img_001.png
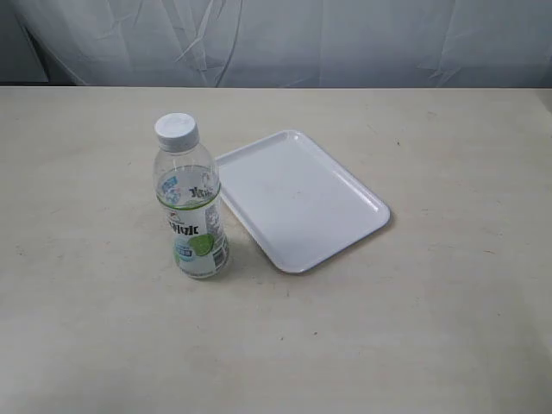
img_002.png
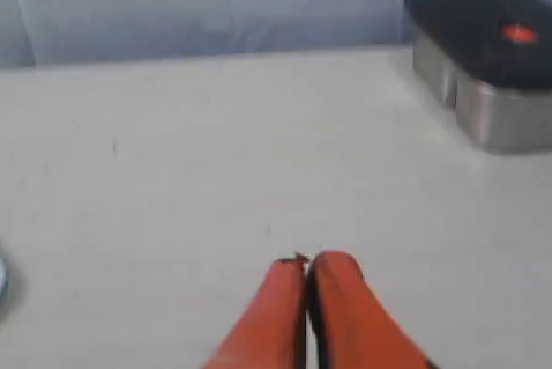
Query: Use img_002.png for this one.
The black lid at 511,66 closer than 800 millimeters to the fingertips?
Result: Yes.
